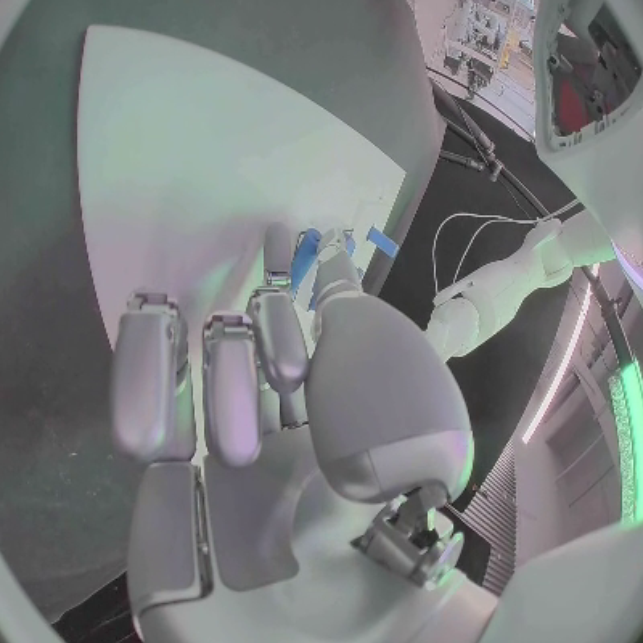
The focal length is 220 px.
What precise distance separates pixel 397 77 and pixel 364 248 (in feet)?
0.620

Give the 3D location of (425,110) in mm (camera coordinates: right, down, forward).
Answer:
(173, -271, 262)

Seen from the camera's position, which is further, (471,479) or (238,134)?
(471,479)

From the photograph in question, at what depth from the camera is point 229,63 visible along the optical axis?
55 millimetres

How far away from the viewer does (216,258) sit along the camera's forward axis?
10.5 centimetres

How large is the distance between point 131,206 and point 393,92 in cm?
23.2

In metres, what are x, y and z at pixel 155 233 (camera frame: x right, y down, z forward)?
(-0.068, -0.028, 0.070)

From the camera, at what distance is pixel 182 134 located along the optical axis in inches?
2.29

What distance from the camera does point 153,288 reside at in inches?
3.16

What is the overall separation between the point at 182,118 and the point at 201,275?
0.063 meters

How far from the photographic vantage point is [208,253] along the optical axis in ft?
0.324

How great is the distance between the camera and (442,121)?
45.8 cm

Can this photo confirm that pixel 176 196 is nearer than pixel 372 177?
Yes

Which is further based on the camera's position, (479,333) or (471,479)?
(471,479)

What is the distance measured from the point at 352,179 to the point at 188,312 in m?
0.164

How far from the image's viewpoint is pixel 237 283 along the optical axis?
0.421 feet

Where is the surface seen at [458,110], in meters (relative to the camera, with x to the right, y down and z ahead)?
(0.416, -0.488, 0.442)

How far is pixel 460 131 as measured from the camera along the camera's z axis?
1.723 ft

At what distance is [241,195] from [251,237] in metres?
0.024

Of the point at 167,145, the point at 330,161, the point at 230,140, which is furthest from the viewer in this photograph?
the point at 330,161

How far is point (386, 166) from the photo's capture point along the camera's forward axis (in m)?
0.234

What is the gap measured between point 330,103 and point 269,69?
2.18 inches

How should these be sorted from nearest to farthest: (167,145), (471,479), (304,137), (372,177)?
1. (167,145)
2. (304,137)
3. (372,177)
4. (471,479)
